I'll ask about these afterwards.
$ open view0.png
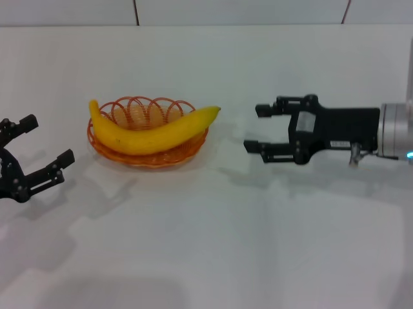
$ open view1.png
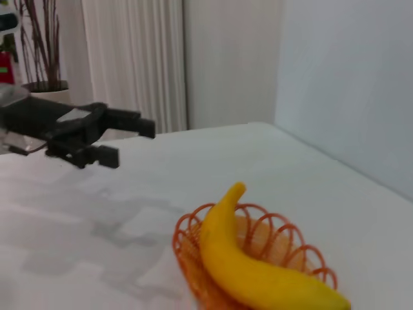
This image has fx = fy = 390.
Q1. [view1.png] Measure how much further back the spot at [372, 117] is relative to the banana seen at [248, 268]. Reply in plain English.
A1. Close to 10.1 inches.

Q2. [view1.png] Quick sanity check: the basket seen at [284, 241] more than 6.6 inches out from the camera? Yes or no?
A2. Yes

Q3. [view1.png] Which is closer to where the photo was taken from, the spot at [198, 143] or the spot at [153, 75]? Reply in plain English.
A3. The spot at [198, 143] is closest.

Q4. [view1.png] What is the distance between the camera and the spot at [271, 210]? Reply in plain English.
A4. The spot at [271, 210] sits about 19.6 inches away.

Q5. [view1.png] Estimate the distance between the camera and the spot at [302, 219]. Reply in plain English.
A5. The spot at [302, 219] sits about 18.8 inches away.

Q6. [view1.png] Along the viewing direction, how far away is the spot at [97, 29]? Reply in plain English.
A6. Approximately 65.7 inches.

